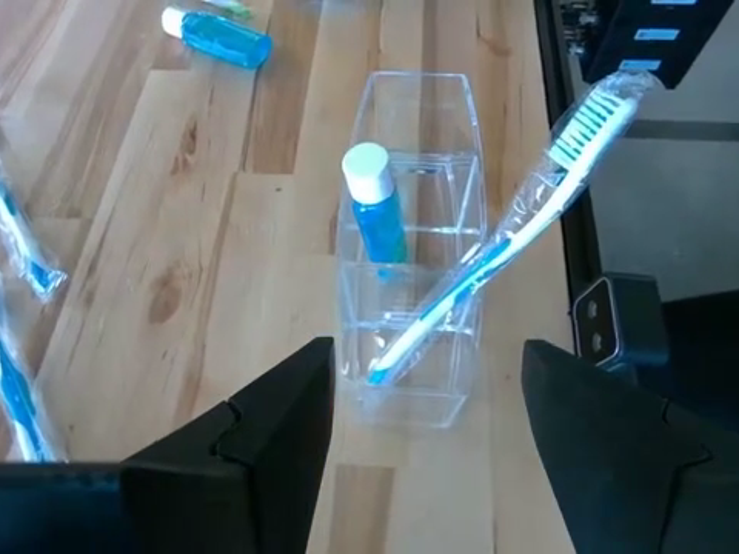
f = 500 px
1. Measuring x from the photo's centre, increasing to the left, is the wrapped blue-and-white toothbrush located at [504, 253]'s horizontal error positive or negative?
negative
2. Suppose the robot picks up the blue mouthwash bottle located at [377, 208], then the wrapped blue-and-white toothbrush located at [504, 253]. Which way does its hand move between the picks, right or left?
right
